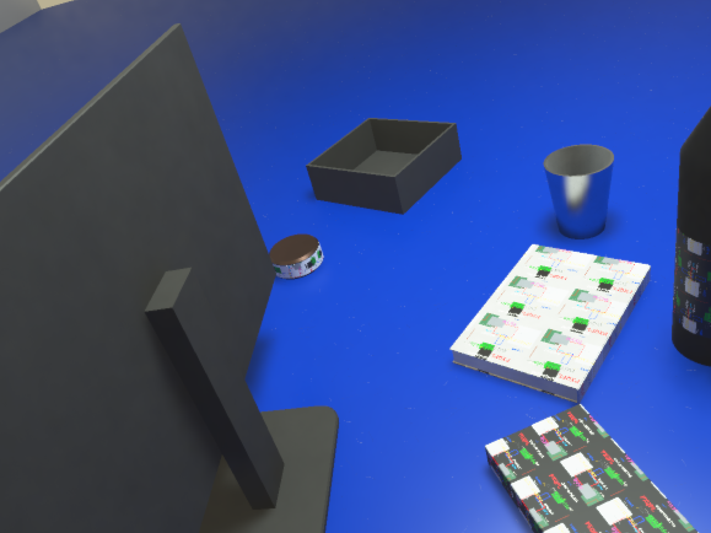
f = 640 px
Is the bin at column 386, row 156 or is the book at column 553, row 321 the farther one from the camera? the bin
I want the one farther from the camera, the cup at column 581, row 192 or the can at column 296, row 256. the can
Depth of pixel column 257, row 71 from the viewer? 202.8 cm
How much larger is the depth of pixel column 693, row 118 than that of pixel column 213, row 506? 44.4 cm
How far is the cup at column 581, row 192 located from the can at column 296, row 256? 42.5 cm
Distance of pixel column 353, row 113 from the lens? 153.3 cm
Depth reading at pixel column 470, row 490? 63.3 cm
